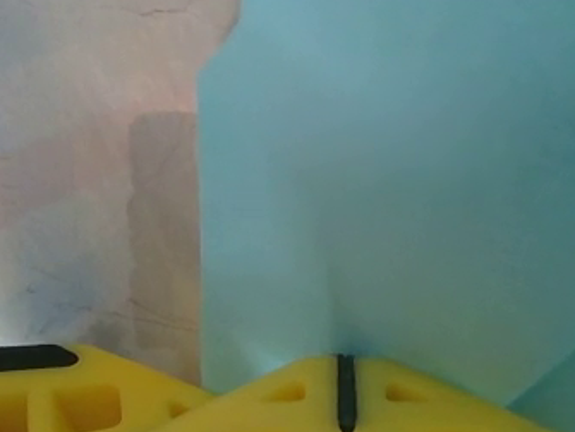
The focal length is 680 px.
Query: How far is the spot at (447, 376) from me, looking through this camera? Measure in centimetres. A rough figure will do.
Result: It's 8cm away.
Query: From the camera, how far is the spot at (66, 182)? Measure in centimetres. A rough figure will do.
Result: I'd say 13cm.
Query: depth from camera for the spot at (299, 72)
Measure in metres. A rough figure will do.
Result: Around 0.08m.
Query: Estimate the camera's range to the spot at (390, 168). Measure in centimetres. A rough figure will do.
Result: Depth: 8cm.
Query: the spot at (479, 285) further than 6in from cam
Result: No.
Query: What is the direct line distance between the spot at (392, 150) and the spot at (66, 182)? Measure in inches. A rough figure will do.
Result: ~3in
